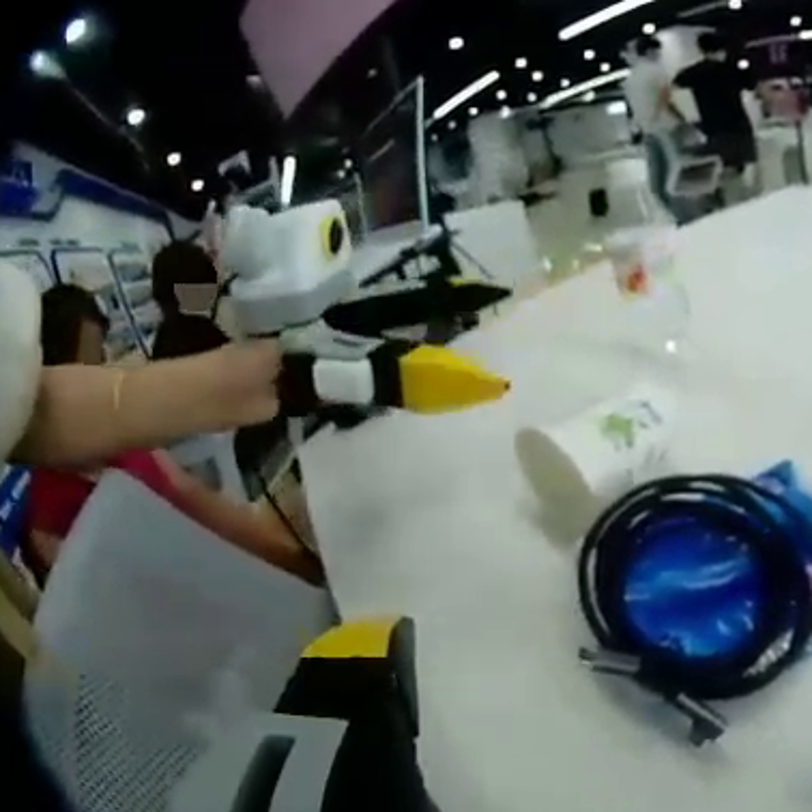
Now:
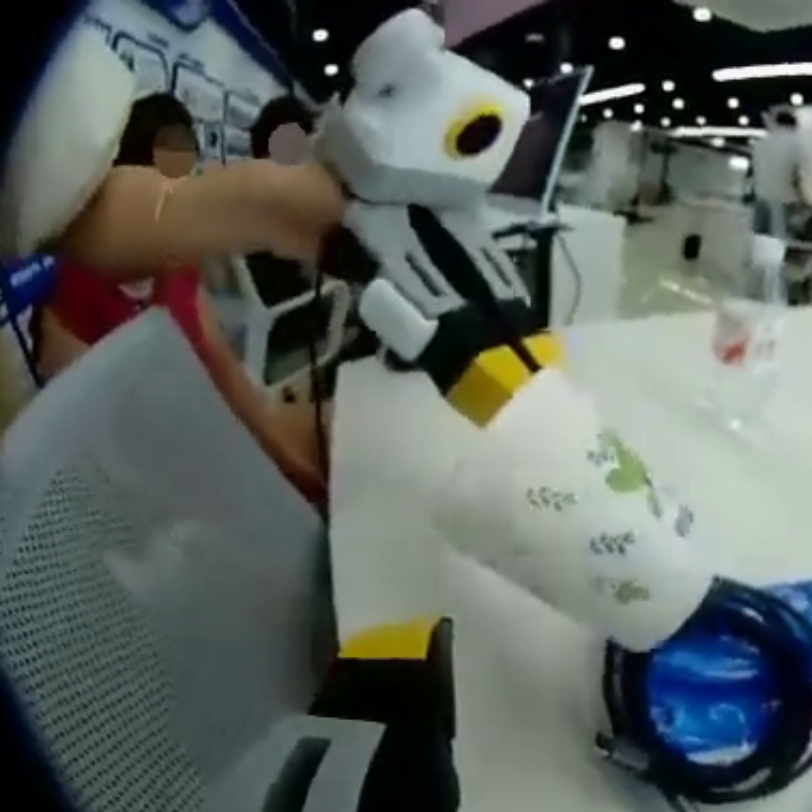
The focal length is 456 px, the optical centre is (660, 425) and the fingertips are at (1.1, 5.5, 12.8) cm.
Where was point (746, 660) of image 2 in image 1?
[735, 561]
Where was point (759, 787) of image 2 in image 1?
[774, 666]
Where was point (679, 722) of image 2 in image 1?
[677, 633]
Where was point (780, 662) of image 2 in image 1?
[765, 552]
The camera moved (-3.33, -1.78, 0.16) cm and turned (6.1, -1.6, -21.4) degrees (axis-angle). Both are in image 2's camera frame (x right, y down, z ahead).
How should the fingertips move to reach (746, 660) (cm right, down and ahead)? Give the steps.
Match in image 1: (735, 561)
Lens distortion: too large to triangulate
Depth by eye ≈ 19.5 cm
Right of the camera ≈ 4.1 cm
Down from the camera ≈ 11.3 cm
Offset = (right, down, depth) − fingertips = (4.1, 11.3, 19.5) − (1.1, 5.5, 12.8) = (3.0, 5.8, 6.7) cm
Is that point where the fingertips would close? no
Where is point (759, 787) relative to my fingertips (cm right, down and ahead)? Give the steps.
Match in image 1: (774, 666)
Lens distortion: too large to triangulate
Depth by eye ≈ 14.3 cm
Right of the camera ≈ 4.1 cm
Down from the camera ≈ 15.2 cm
Offset = (right, down, depth) − fingertips = (4.1, 15.2, 14.3) − (1.1, 5.5, 12.8) = (3.0, 9.7, 1.5) cm
Is that point where the fingertips would close? no
